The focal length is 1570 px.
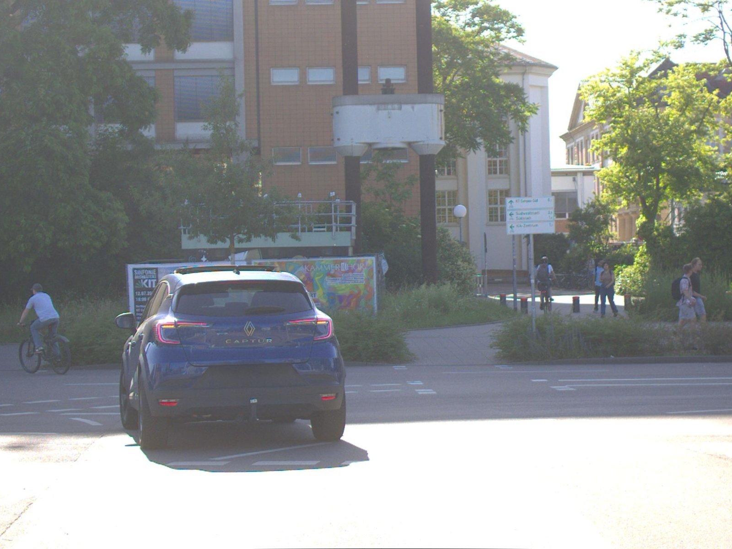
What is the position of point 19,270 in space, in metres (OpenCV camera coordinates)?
(-12.25, -0.16, 55.54)

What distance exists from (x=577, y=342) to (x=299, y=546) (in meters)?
23.6

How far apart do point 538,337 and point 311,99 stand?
1608 inches

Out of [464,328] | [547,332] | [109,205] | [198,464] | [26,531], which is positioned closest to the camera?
[26,531]

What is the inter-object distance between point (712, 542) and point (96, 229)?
3816cm

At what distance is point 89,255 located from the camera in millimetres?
50970

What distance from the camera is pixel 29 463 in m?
12.9

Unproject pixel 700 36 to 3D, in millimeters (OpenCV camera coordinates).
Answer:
(13251, -9375, 61923)

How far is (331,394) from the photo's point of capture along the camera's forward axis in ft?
42.9

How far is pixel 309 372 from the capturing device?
13.0m

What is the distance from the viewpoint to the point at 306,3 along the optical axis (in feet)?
234

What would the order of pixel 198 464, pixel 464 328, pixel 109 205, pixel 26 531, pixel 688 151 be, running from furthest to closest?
pixel 688 151, pixel 109 205, pixel 464 328, pixel 198 464, pixel 26 531

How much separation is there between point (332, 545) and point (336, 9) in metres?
64.3

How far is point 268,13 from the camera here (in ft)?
234

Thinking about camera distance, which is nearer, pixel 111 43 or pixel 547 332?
pixel 547 332

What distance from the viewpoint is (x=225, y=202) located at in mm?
33351

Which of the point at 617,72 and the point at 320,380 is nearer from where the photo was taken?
the point at 320,380

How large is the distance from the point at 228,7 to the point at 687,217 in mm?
23051

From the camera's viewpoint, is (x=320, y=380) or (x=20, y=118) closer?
(x=320, y=380)

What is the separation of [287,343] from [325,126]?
58735mm

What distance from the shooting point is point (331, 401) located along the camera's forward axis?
13.1 metres

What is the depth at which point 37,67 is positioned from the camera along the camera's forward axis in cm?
4703

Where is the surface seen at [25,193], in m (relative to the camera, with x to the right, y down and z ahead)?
(-9.78, -2.31, 45.13)
